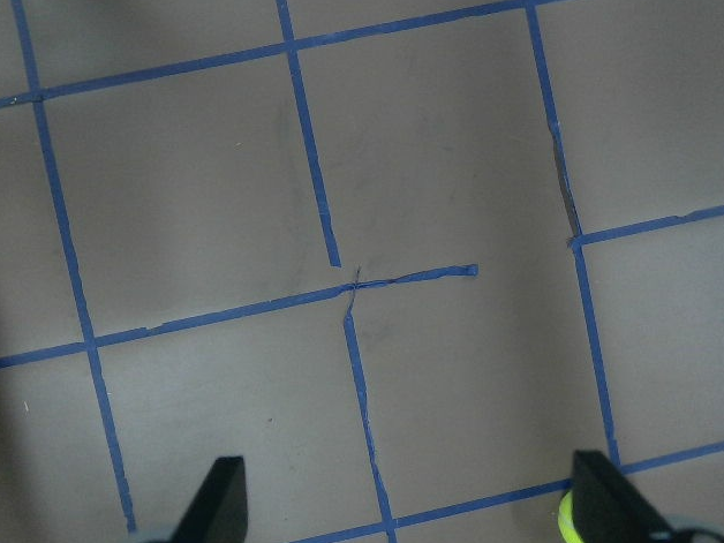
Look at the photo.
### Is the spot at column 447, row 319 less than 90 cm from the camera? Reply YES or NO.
YES

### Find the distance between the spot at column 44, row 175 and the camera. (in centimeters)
50.3 cm

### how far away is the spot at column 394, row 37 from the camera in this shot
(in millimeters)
516 mm

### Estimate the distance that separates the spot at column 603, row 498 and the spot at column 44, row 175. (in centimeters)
53.8 cm

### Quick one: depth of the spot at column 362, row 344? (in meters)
0.521 m

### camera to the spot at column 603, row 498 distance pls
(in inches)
4.9 in

